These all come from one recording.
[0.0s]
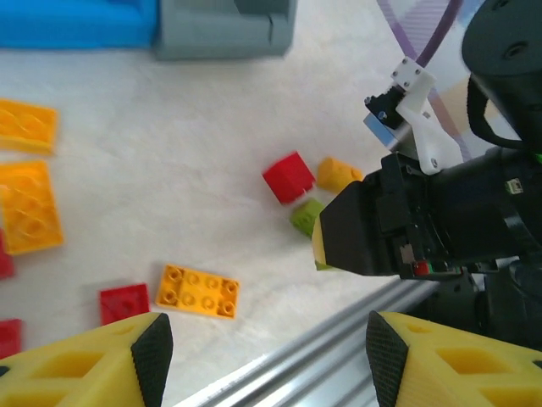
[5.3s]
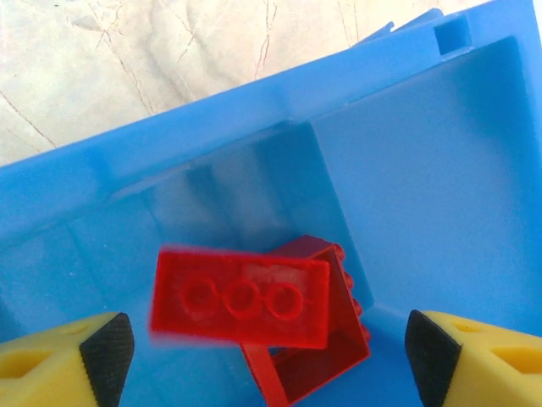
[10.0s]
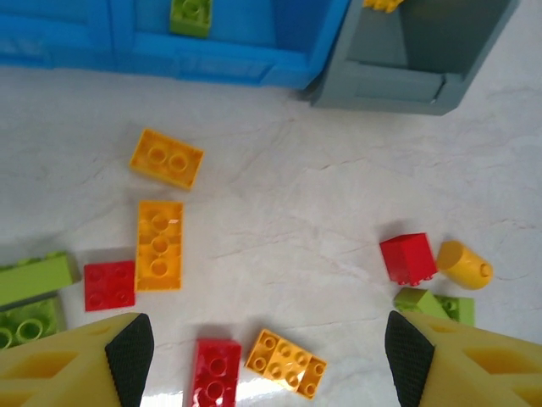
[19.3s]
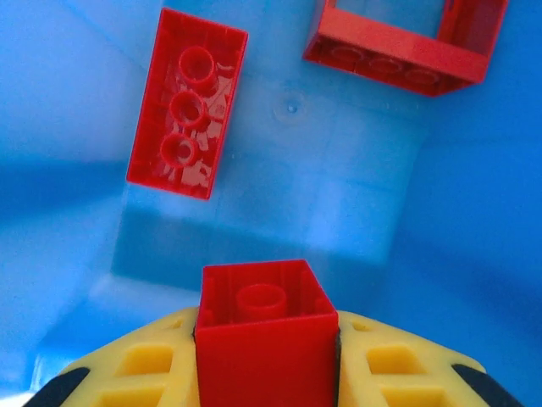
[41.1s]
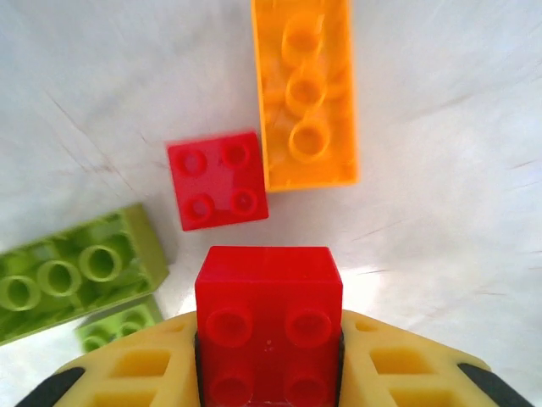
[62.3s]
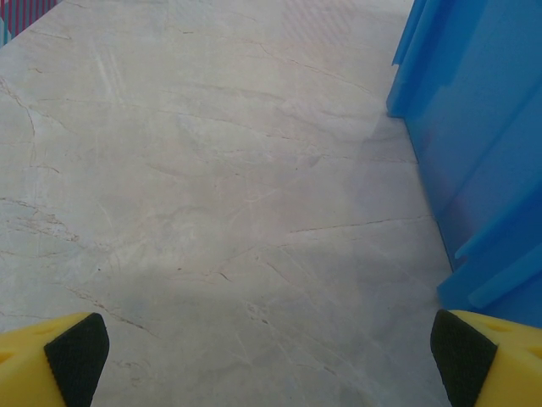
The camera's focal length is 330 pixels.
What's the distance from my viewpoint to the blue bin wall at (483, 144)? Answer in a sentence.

In this image, the depth of the blue bin wall at (483, 144) is roughly 5.3 in.

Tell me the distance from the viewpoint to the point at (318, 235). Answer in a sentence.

The z-distance from the camera to the point at (318, 235) is 6.6 in.

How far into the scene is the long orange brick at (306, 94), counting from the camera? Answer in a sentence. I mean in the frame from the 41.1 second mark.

The distance from the camera to the long orange brick at (306, 94) is 4.3 in.

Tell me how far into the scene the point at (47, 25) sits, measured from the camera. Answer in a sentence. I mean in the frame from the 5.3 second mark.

Seen from the camera, the point at (47, 25) lies at a depth of 5.5 in.

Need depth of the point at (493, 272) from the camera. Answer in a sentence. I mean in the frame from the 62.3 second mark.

Measured from the camera, the point at (493, 272) is 4.6 in away.

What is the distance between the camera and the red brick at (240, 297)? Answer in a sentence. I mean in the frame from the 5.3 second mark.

Seen from the camera, the red brick at (240, 297) lies at a depth of 4.7 in.

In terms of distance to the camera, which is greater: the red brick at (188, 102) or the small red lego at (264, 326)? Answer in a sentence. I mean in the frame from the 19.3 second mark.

Of the red brick at (188, 102) and the small red lego at (264, 326), the one with the larger depth is the red brick.

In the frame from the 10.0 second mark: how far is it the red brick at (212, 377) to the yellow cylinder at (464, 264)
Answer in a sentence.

Going straight from the red brick at (212, 377) to the yellow cylinder at (464, 264) covers 10.0 in.

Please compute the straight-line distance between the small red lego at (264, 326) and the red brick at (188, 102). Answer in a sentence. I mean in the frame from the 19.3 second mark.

A string stretched from the small red lego at (264, 326) to the red brick at (188, 102) would measure 3.4 in.

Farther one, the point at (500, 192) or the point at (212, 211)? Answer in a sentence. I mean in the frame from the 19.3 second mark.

Depth comparison of the point at (500, 192) and the point at (212, 211): the farther is the point at (212, 211).

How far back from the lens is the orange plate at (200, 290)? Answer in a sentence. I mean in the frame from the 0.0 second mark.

The camera is separated from the orange plate at (200, 290) by 10.2 in.

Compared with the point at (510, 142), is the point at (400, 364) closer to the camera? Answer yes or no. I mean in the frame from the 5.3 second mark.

No.

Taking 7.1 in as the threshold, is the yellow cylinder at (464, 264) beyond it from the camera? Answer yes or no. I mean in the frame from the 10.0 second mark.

Yes.

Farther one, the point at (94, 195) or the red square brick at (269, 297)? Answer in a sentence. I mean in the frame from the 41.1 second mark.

As for the point at (94, 195) and the red square brick at (269, 297), the farther away is the point at (94, 195).

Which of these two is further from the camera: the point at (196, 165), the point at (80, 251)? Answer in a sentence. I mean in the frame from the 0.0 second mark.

Of the point at (196, 165) and the point at (80, 251), the one farther from the camera is the point at (196, 165).

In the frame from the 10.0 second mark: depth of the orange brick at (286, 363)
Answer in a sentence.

Seen from the camera, the orange brick at (286, 363) lies at a depth of 10.1 in.

